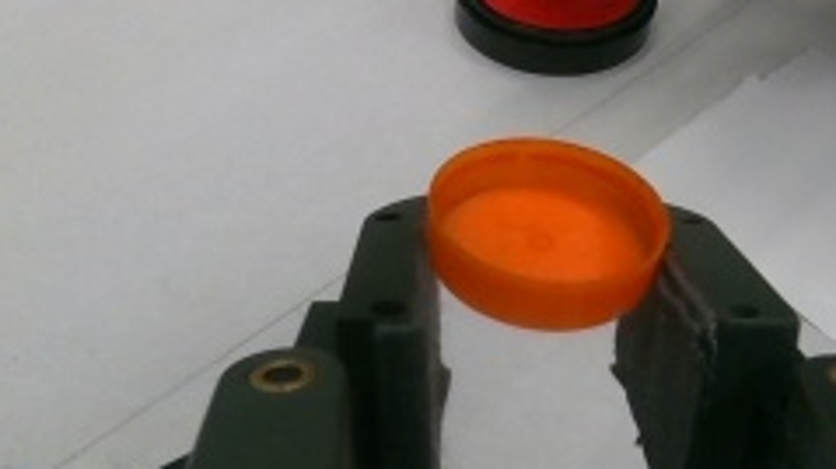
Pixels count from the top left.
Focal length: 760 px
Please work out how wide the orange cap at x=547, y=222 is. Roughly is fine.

33 mm

